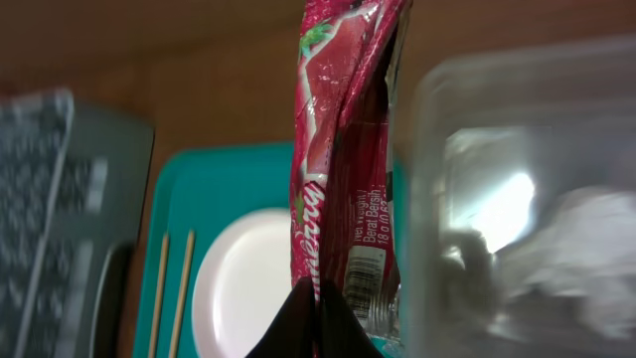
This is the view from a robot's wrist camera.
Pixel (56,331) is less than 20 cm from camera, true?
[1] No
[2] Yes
1
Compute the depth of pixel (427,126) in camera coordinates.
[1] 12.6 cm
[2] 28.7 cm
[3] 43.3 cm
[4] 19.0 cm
2
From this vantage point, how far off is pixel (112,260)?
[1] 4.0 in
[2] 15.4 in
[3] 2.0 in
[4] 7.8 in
2
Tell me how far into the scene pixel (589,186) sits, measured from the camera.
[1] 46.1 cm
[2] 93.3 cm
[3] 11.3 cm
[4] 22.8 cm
4
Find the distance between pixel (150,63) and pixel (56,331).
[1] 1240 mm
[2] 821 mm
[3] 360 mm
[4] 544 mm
3
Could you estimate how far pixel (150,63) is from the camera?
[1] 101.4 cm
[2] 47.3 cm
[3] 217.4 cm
2
